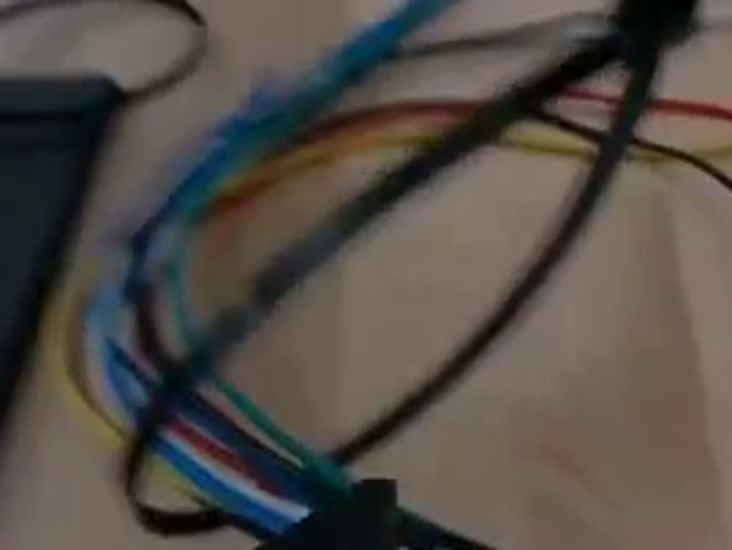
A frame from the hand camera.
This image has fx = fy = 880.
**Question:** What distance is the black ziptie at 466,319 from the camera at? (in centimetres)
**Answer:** 21.0 centimetres

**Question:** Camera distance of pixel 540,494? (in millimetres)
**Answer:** 182 millimetres

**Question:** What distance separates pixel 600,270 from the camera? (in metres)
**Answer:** 0.210 metres

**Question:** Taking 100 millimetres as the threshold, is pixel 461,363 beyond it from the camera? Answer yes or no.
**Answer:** yes

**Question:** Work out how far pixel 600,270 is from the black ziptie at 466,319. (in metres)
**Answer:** 0.035 metres

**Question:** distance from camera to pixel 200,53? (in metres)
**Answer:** 0.284 metres

